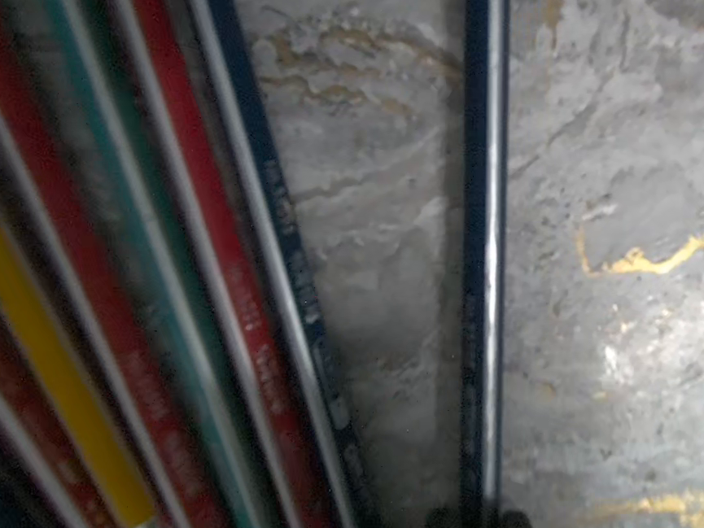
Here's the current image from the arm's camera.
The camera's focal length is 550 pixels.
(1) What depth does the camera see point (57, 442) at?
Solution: approximately 10.8 cm
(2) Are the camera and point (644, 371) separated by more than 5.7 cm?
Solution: yes
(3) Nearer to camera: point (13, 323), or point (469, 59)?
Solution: point (469, 59)
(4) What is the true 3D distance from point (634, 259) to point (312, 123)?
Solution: approximately 5.8 cm
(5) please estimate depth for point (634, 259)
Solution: approximately 8.5 cm
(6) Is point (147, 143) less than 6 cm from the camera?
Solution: no
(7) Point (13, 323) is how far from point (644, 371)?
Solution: approximately 10.4 cm
